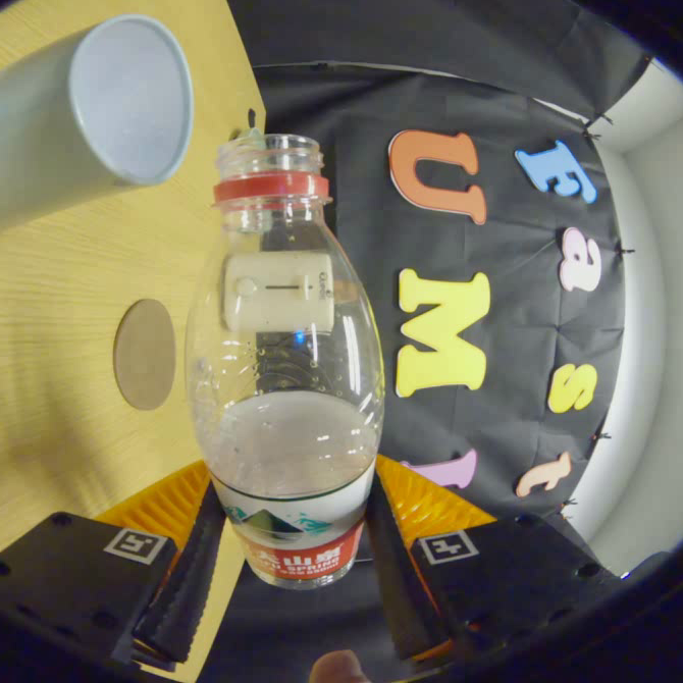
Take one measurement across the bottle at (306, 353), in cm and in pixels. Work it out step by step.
Real span ~ 5.6 cm
Edge pixels: (188, 360), (380, 349)
Apparent span = sqrt((380 - 188)**2 + (360 - 349)**2) = 192 px
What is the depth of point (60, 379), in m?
0.164
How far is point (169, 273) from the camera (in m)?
0.319
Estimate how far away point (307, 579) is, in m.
0.108
